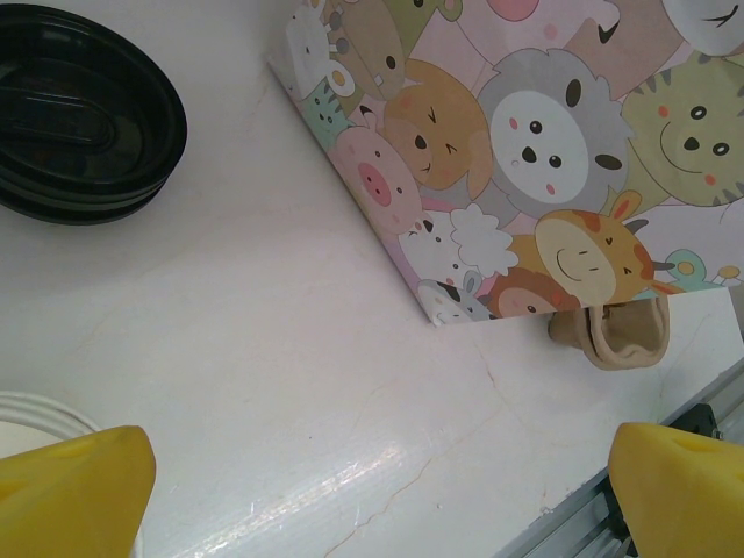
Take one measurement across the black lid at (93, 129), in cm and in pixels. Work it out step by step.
Real size ≈ 9.2 cm
Edges: (93, 22), (93, 222)
Apparent size = 222 − 22 = 200 px
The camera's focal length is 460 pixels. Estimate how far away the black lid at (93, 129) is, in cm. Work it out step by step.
Depth = focal length × real size ÷ apparent size = 460 × 9.2 ÷ 200 = 21.2 cm
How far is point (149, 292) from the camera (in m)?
0.236
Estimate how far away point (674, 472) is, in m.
0.075
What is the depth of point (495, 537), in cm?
32.8
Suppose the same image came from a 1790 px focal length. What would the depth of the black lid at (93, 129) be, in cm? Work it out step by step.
Depth = focal length × real size ÷ apparent size = 1790 × 9.2 ÷ 200 = 82.3 cm
